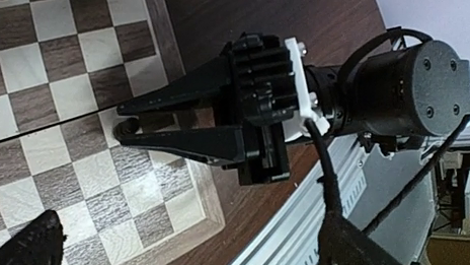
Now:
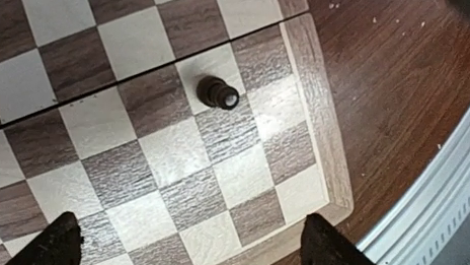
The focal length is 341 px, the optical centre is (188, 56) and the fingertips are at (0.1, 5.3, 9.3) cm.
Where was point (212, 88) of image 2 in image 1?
[123, 129]
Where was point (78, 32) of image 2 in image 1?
[36, 86]
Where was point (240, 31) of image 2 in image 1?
[140, 93]
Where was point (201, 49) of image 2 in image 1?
[115, 103]
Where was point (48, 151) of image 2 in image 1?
[9, 168]
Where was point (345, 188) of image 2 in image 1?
[217, 208]
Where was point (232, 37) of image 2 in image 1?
[135, 96]
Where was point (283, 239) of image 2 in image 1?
[173, 243]
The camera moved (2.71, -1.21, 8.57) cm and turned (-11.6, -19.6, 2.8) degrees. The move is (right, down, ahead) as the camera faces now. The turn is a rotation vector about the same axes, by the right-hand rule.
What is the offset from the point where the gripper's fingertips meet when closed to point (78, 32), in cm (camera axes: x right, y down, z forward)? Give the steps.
Match in image 1: (36, 86)
Lens distortion: too large to triangulate
Estimated depth ≈ 15.6 cm
Right of the camera ≈ -5.2 cm
Down from the camera ≈ -1.1 cm
From the fingertips = (right, down, depth) − fingertips = (-5.2, -1.1, 15.6) − (0.1, 5.3, 9.3) = (-5.3, -6.4, 6.3) cm
Between the fingers? no
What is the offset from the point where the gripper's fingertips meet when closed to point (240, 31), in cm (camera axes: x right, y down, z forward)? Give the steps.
Match in image 1: (140, 93)
Lens distortion: small
Corrected for the turn = (140, 93) rotated by (11.6, 19.6, -2.8) degrees = (258, 23)
Disparity in x = 258 − 240 = 18 px
Pixels from centre = 258 − 188 = 70 px
Depth = (focal length × move right − pixels from centre × move ahead) ÷ disparity = (341 × 2.71 − 70 × 8.57) ÷ 18 = (924.11 − 599.9) ÷ 18 = 324.21 ÷ 18 = 18.0 cm
Right of the camera = (x − centre x) × depth ÷ focal length = (240 − 188) × 18.0 ÷ 341 = 2.7 cm
Down from the camera = (y − centre y) × depth ÷ focal length = (31 − 56) × 18.0 ÷ 341 = -1.3 cm
From the fingertips = (right, down, depth) − fingertips = (2.7, -1.3, 18.0) − (0.1, 5.3, 9.3) = (2.6, -6.6, 8.7) cm
Between the fingers? no
